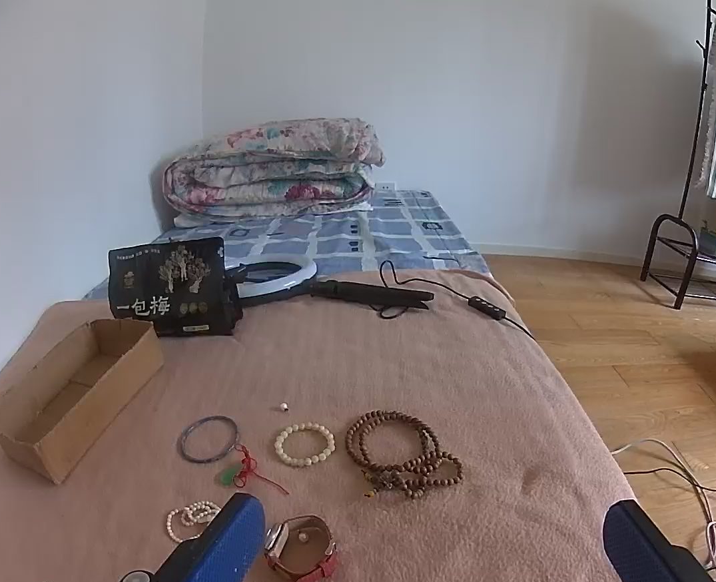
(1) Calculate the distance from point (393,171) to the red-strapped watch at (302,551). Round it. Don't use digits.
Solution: one hundred seventy-two centimetres
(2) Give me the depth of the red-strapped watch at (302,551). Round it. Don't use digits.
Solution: twenty-nine centimetres
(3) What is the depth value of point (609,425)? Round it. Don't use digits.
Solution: eighty-three centimetres
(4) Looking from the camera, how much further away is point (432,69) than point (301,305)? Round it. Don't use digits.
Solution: ninety-one centimetres
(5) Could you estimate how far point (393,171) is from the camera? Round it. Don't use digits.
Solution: one hundred eighty-two centimetres
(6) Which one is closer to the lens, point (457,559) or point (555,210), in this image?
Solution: point (457,559)
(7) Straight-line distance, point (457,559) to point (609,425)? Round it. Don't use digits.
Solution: seventy-eight centimetres
